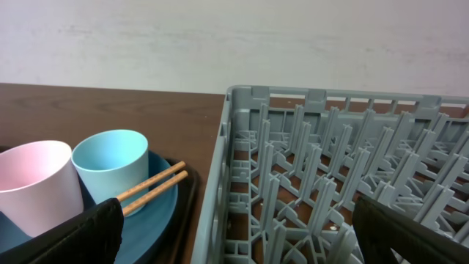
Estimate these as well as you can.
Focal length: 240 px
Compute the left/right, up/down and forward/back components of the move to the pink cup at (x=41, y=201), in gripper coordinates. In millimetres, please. The gripper should go 180 millimetres to the left, 81 millimetres down and 101 millimetres forward.
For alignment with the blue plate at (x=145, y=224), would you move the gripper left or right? Left, judging by the image.
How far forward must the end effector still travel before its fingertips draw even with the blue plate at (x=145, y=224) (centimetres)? Around 13.2 centimetres to go.
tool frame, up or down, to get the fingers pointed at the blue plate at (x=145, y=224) Move down.
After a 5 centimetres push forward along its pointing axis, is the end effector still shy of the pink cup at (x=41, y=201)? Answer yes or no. yes
